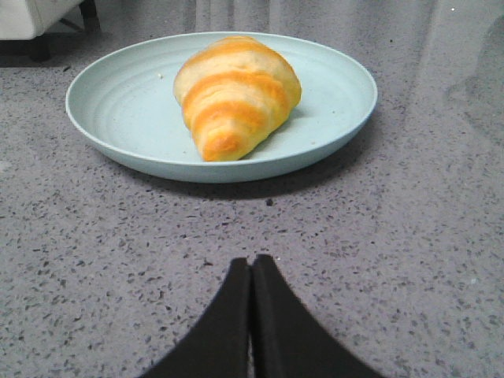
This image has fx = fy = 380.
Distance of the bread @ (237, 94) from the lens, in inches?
8.9 inches
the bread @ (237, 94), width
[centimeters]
7.7 centimeters
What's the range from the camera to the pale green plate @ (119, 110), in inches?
10.9 inches
